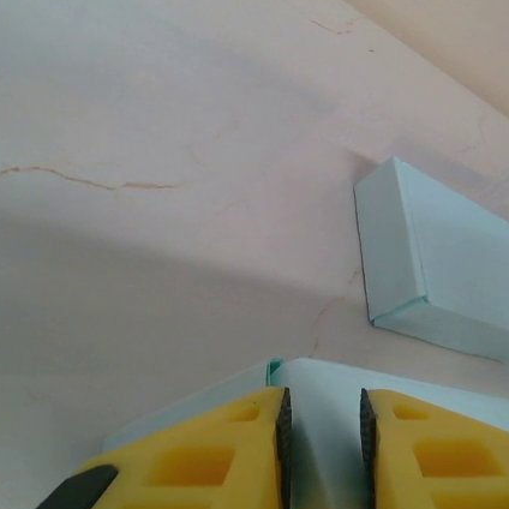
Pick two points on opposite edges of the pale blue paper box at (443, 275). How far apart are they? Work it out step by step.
Real size ~ 13.6 cm
Opposite edges: (408, 164), (468, 352)
Size in pixels = sqrt((468 - 408)**2 + (352 - 164)**2) = 197 px
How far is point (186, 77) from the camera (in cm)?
27.1
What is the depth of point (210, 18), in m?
0.31
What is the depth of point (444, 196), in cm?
32.7
